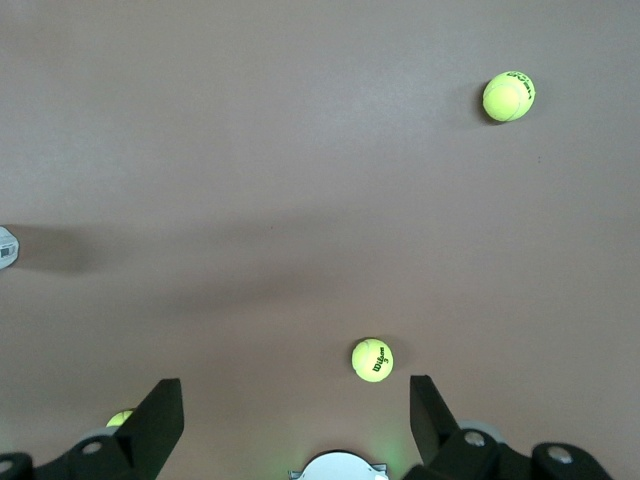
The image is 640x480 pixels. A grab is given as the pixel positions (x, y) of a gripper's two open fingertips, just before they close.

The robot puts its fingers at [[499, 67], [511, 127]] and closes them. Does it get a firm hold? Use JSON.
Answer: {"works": true}

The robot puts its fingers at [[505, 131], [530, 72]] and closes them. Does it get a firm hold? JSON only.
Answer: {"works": true}

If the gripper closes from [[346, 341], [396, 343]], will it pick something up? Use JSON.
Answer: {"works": false, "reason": "slips"}

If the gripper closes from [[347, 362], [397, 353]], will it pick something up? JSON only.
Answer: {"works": true}

